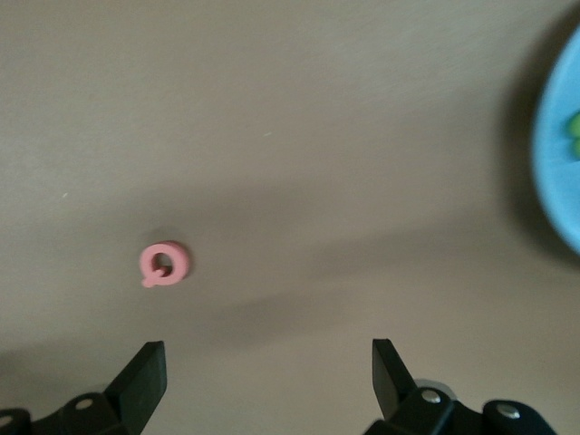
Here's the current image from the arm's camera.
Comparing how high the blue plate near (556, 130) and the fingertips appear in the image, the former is higher.
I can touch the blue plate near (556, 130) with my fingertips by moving 17.9 centimetres to the right, 10.8 centimetres up and 6.7 centimetres forward.
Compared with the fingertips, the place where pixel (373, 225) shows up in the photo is higher.
